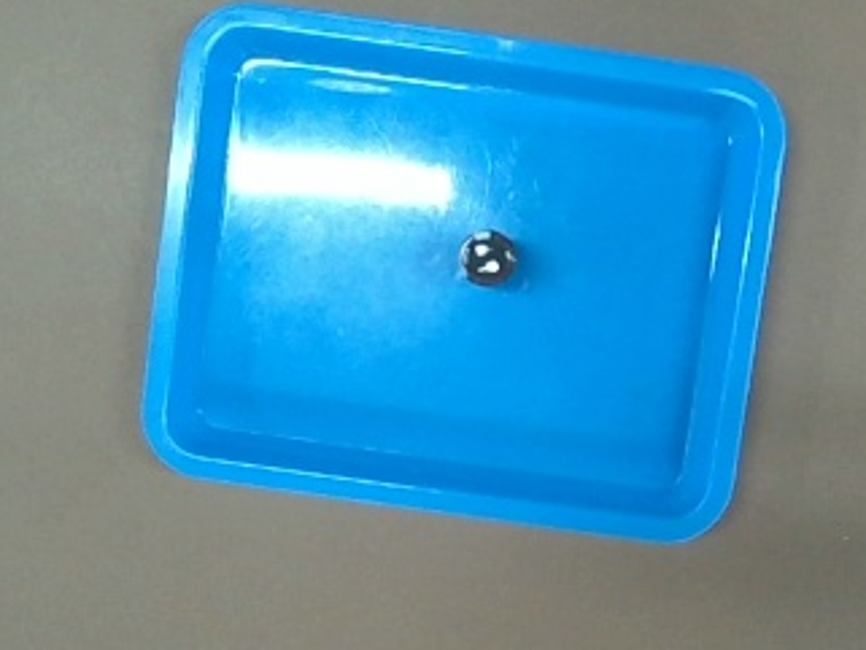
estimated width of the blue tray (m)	0.334
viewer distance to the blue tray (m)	0.609
